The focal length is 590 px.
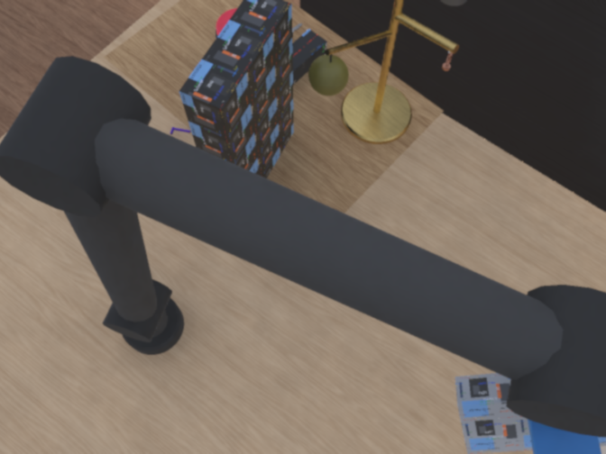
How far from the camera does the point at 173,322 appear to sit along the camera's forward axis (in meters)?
0.88

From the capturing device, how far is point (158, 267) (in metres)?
0.95

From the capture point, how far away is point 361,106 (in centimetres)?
106.5

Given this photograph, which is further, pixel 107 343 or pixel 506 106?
pixel 506 106

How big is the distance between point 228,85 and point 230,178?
1.315 feet

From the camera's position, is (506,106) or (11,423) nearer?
(11,423)

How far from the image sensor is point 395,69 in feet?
5.38

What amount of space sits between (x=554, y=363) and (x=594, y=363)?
0.86 inches

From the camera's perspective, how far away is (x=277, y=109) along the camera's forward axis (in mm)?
910

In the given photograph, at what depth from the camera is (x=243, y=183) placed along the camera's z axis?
0.35 m

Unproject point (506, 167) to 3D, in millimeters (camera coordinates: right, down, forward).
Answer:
(362, -105, 1032)

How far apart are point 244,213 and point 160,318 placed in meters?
0.53

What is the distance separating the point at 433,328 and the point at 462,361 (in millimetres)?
593

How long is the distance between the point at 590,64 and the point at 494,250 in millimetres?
538

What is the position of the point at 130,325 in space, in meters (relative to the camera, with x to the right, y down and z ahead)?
(-0.225, 0.129, 0.777)

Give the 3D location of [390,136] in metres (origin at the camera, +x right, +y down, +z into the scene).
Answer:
(0.157, -0.161, 1.040)

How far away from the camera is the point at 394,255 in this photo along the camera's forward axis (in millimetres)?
345

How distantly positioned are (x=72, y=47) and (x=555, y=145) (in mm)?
1622

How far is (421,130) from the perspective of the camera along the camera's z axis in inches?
41.81

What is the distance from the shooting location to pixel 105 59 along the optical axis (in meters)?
1.12
